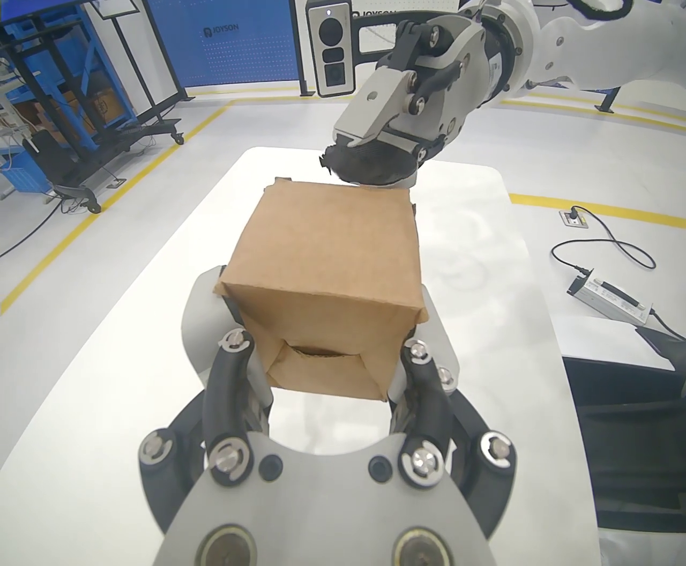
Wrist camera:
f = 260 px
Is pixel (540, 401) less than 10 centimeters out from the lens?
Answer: No.
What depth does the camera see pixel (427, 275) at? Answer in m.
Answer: Approx. 0.372 meters.
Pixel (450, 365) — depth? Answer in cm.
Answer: Approx. 9.3 centimeters.
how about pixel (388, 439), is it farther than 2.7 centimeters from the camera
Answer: Yes.
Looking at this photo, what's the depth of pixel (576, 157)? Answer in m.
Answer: Approx. 1.667 meters.
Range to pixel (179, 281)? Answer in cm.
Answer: Approx. 38.5 centimeters.
